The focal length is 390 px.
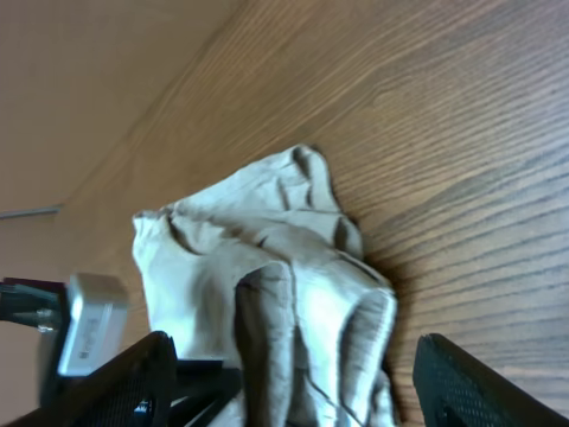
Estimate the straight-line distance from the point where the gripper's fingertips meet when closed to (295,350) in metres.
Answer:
0.211

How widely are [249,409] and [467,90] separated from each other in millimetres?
279

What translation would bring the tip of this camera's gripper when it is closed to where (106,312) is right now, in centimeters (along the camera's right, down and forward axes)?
(-9.1, 1.5, 9.9)

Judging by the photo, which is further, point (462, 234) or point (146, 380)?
point (462, 234)

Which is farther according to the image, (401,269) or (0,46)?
(0,46)

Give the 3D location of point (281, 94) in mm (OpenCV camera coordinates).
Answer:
(-3, -114, 368)

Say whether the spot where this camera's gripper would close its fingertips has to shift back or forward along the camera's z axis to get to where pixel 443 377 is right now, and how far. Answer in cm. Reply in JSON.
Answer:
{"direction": "back", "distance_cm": 1.7}

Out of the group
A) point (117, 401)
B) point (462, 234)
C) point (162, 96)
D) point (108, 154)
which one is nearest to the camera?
point (117, 401)

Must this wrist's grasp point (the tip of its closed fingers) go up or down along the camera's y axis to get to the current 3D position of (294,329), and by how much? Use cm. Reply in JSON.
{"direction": "down", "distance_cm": 5.3}

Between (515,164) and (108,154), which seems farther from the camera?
(108,154)

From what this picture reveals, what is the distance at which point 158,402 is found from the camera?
0.282 feet

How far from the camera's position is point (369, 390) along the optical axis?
28.1cm

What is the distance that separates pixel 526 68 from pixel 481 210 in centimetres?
8.7

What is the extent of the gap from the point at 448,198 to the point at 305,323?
0.133 meters

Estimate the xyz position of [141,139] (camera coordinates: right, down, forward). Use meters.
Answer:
(-0.217, -0.113, 0.588)

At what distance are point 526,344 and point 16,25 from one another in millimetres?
487

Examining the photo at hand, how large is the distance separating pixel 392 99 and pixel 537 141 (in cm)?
10.3

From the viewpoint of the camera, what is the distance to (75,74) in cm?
45.0

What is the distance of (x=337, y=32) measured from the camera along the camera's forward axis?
0.317 meters

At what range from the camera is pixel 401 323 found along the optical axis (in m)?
0.284

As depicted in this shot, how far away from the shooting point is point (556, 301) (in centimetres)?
21.3

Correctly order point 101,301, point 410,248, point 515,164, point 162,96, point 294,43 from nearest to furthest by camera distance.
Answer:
point 101,301
point 515,164
point 410,248
point 294,43
point 162,96

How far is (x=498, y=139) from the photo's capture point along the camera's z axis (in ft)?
0.760

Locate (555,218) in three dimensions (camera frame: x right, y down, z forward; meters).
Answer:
(0.153, 0.003, 0.212)

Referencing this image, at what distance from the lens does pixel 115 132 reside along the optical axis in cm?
61.5

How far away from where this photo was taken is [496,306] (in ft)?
0.775

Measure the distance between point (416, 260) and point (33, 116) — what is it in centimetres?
51.7
